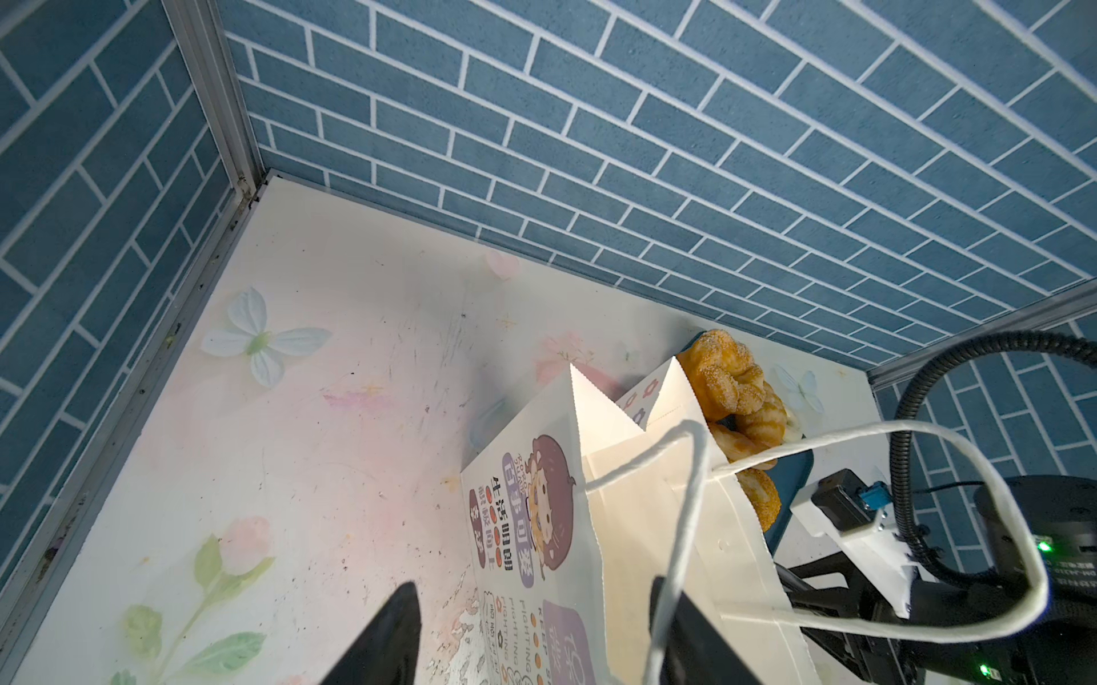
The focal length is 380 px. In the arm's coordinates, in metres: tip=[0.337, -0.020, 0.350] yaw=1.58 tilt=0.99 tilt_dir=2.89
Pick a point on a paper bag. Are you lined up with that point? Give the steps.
Paper bag: pixel (573, 555)
Going straight down, the gripper lands at: (405, 588)
Gap right in the picture: about 0.047 m
Gap up in the picture: about 0.013 m
Picture right, in the arm's axes = (cos(yaw), sin(yaw)) = (cos(1.58), sin(1.58)) = (-0.009, 1.000)
Picture up, in the arm's axes = (-sin(yaw), cos(yaw)) = (-1.000, -0.009)
Move = gap right * picture right + gap up * picture up = 0.047 * (-0.009, 1.000) + 0.013 * (-1.000, -0.009) = (-0.013, 0.047) m
Target = tip + move = (0.337, -0.020) + (-0.013, 0.047) = (0.324, 0.027) m
Distance to move = sqrt((-0.013)^2 + 0.047^2) = 0.049 m
Lined up (within 0.02 m)? 0.049 >= 0.02, so no
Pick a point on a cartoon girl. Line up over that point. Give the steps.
Cartoon girl: pixel (550, 498)
Going straight down, the gripper lands at: (405, 588)
Gap right in the picture: about 0.045 m
Gap up in the picture: about 0.040 m
Picture right, in the arm's axes = (cos(yaw), sin(yaw)) = (cos(1.58), sin(1.58)) = (-0.009, 1.000)
Picture up, in the arm's axes = (-sin(yaw), cos(yaw)) = (-1.000, -0.009)
Move = gap right * picture right + gap up * picture up = 0.045 * (-0.009, 1.000) + 0.040 * (-1.000, -0.009) = (-0.040, 0.045) m
Target = tip + move = (0.337, -0.020) + (-0.040, 0.045) = (0.297, 0.025) m
Distance to move = sqrt((-0.040)^2 + 0.045^2) = 0.060 m
Lined up to begin with (within 0.02 m)? 0.060 >= 0.02, so no
